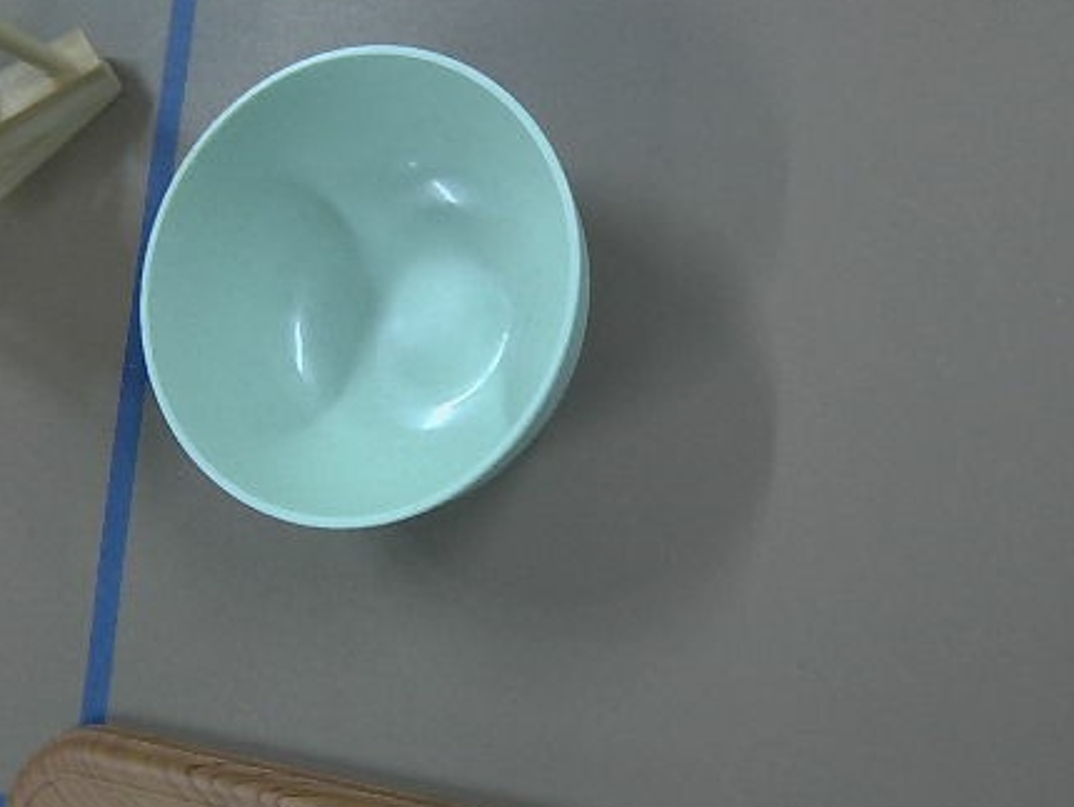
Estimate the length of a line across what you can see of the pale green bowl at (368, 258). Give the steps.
Real span ≈ 13.4 cm
Edges: (363, 48), (363, 525)
Span in the image = 525 - 48 = 477 px
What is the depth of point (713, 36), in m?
0.360
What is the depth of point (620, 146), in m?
0.364
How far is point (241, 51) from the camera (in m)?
0.406
